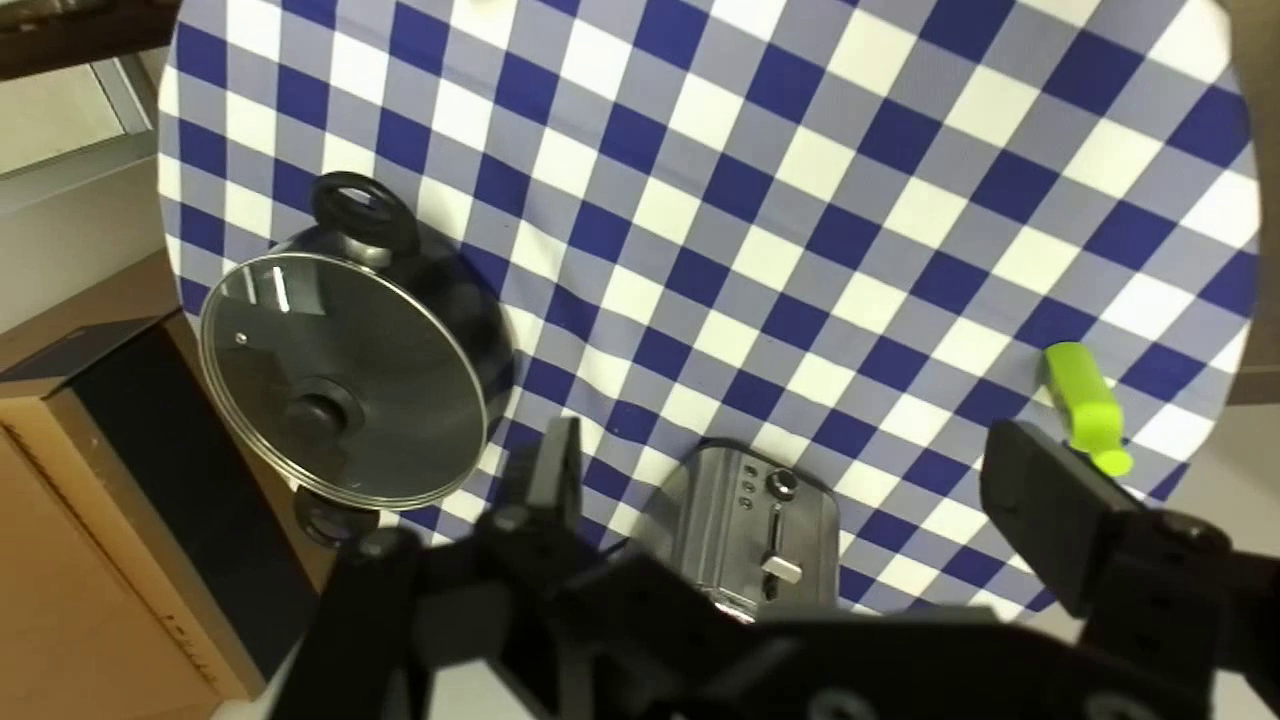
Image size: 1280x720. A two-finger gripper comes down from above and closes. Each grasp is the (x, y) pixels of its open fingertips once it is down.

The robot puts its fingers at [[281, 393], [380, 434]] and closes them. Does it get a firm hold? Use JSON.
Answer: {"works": true}

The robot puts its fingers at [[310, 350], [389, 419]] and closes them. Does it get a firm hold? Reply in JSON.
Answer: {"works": false, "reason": "slips"}

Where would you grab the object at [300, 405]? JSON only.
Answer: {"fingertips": [[293, 369], [372, 435]]}

